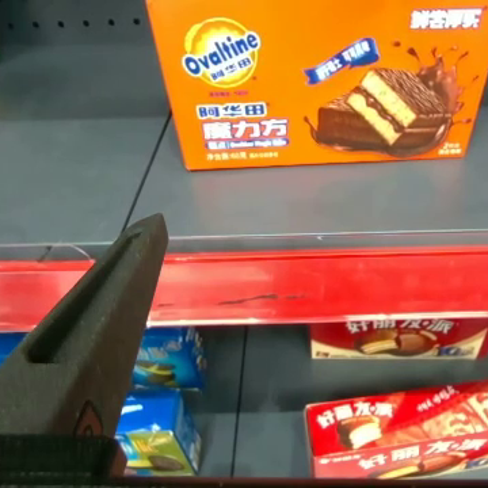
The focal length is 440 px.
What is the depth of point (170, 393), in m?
0.50
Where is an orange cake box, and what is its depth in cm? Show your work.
Location: (344, 82)
Endpoints: (166, 84), (484, 84)
Apparent size = 484 − 166 = 318 px
Real size ≈ 17.7 cm
Depth = focal length × real size / apparent size = 440 × 17.7 / 318 = 24.5 cm
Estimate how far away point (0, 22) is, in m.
0.45
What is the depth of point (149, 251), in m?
0.11
